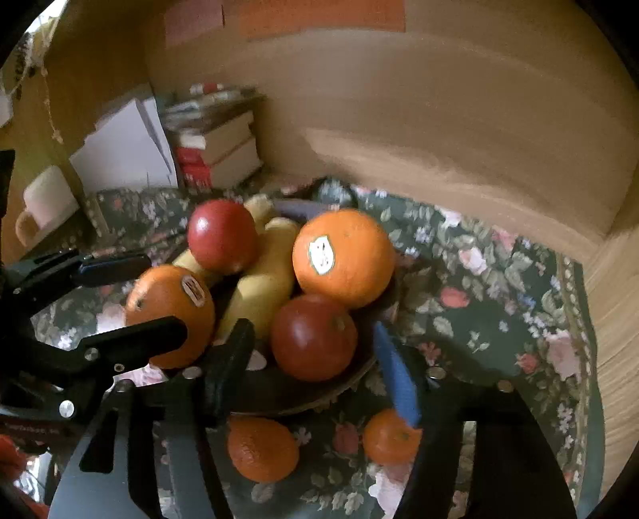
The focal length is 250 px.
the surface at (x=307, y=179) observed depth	13 inches.
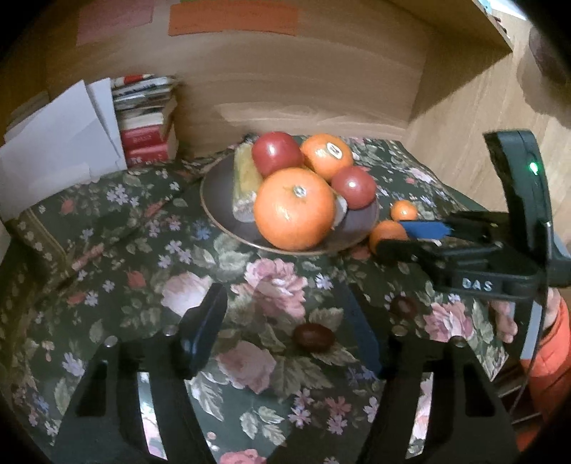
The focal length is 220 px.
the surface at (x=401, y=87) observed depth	14 inches.
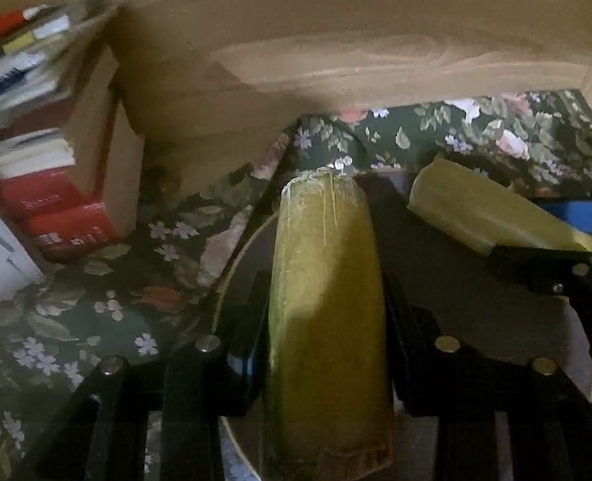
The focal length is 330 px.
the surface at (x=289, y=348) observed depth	3 inches.
